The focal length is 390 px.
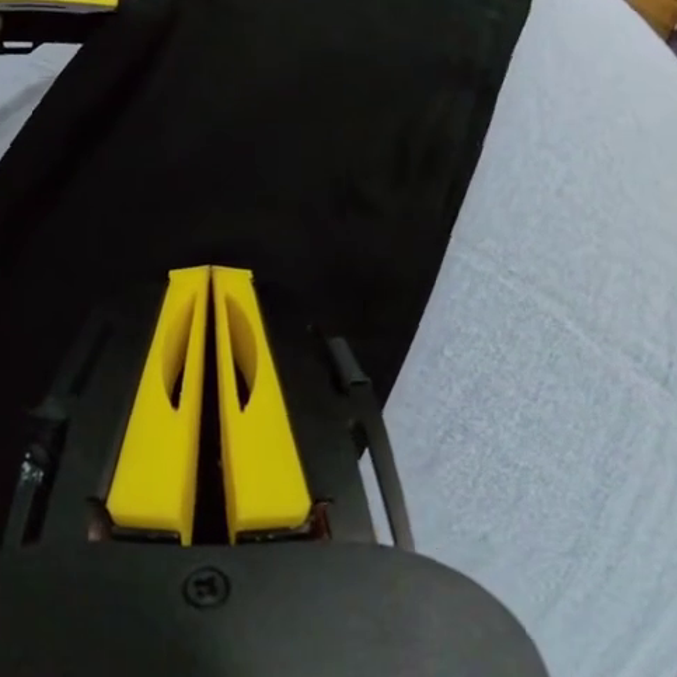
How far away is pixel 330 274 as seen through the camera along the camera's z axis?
0.202 meters

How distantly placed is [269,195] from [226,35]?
0.133 meters

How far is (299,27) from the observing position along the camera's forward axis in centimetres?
21.8

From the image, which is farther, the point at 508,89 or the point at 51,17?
the point at 508,89

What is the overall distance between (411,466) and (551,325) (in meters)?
0.111

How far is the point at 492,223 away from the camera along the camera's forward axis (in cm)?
22.5

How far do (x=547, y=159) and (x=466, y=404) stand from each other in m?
0.172

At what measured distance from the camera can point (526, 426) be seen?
20.6 cm

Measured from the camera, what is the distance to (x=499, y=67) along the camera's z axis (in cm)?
24.0

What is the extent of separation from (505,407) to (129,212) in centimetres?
23.0

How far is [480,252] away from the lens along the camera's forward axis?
0.221 m

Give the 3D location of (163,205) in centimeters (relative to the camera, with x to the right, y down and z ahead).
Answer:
(-9.4, -7.4, 19.1)

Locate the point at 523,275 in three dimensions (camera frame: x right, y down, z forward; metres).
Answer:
(0.109, -0.033, 0.221)

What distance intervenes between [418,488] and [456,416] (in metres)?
0.040

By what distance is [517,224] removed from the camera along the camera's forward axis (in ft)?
0.745

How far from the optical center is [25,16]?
116 mm

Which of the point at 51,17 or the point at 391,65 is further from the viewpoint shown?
the point at 391,65

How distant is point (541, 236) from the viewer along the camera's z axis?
22.8 cm

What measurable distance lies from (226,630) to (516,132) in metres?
0.298

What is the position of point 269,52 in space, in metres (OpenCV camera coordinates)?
(-0.033, -0.185, 0.211)

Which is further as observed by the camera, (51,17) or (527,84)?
(527,84)
